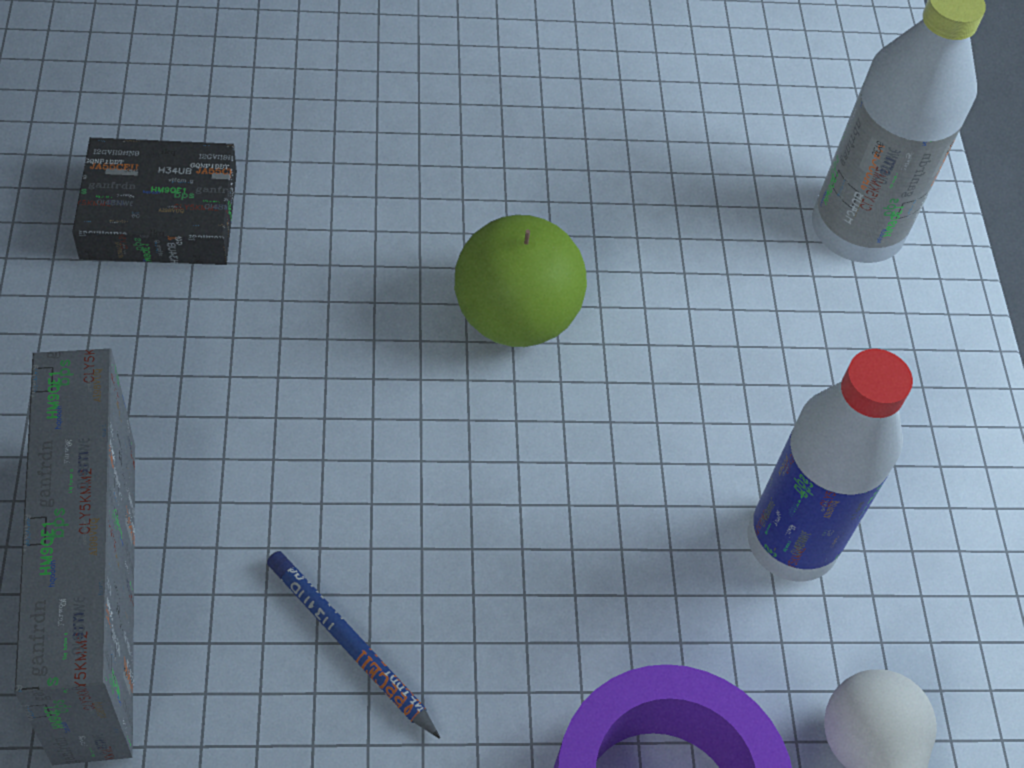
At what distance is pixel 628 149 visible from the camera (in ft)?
3.17

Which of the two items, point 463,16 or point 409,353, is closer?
point 409,353

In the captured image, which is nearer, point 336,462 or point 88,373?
point 88,373

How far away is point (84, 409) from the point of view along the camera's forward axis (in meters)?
0.71

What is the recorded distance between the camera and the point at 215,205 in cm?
87.6

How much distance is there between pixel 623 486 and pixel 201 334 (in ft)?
0.85

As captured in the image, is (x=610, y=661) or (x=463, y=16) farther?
(x=463, y=16)

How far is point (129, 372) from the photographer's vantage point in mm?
840

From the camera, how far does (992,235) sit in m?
1.76

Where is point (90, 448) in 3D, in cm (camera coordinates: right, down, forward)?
(-19.9, 3.0, 70.3)

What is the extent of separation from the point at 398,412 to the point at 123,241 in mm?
191

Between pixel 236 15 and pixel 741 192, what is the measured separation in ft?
1.18

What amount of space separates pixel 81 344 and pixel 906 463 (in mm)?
476

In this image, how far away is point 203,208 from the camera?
874 mm

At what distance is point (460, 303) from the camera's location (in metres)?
0.84

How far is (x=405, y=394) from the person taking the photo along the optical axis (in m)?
0.85

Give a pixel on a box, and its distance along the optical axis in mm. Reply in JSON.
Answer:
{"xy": [78, 560], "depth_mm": 671}

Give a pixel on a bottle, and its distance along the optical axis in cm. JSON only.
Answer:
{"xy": [899, 134], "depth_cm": 83.7}

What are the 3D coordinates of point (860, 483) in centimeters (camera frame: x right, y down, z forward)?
(16.7, 4.8, 71.4)
